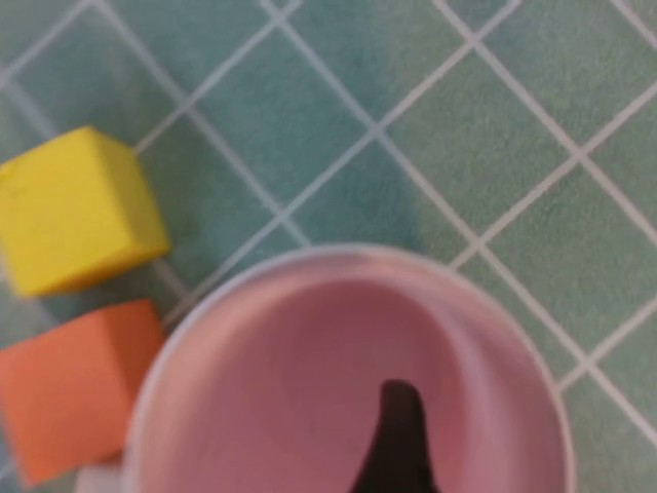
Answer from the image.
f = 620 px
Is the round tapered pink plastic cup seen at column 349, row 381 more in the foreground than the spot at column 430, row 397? nope
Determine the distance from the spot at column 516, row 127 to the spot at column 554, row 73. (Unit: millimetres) 23
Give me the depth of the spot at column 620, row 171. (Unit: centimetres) 21.7
